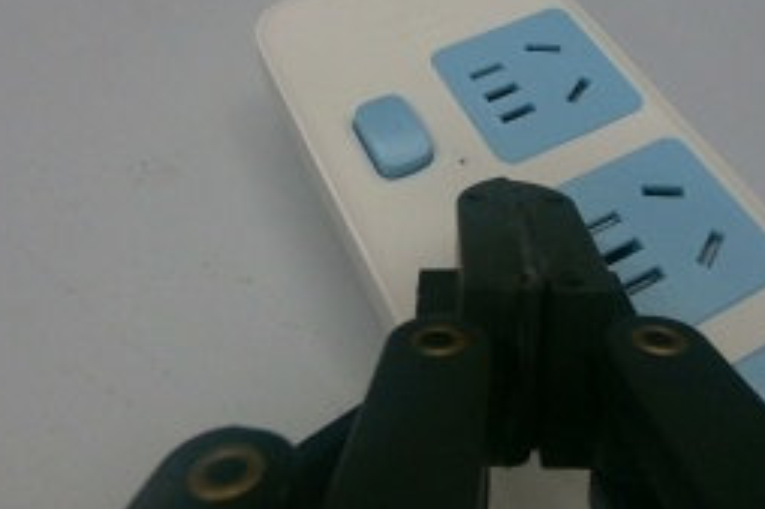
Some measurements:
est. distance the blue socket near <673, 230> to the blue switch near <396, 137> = 54 millimetres.
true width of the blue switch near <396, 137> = 12 millimetres.
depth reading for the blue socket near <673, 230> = 116 millimetres.
